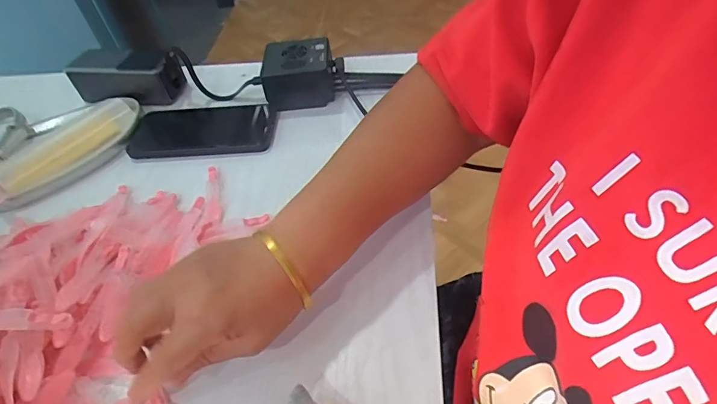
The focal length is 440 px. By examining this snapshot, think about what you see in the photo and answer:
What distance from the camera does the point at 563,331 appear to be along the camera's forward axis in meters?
0.23

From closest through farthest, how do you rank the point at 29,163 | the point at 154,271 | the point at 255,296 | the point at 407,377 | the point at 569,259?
the point at 569,259 → the point at 255,296 → the point at 407,377 → the point at 154,271 → the point at 29,163

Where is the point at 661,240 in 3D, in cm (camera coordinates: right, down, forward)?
(13.7, 1.7, 20.0)

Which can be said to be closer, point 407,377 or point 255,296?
point 255,296

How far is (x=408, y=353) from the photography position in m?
0.31

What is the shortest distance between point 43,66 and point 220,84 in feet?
5.07

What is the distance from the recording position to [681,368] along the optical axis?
18.1cm

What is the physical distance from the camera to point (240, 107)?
53.0cm

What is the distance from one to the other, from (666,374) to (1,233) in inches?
20.91

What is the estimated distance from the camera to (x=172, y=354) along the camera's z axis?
26.6cm

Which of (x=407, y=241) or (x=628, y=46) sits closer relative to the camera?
(x=628, y=46)

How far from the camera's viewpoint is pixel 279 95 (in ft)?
1.64

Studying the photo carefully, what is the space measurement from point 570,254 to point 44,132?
1.883ft

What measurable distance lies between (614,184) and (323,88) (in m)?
0.37

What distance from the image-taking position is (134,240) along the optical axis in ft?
1.26

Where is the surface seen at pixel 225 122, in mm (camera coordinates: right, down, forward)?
(-164, -99, 548)

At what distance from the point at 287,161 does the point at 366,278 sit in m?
0.17

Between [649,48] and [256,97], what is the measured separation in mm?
428

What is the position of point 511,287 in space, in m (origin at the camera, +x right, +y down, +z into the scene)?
(0.099, 0.055, 0.284)

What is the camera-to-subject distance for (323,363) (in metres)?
0.31

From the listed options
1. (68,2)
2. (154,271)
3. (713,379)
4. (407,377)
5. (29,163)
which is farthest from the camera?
(68,2)

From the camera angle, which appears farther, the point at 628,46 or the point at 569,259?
the point at 569,259

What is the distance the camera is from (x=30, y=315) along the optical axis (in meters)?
0.30
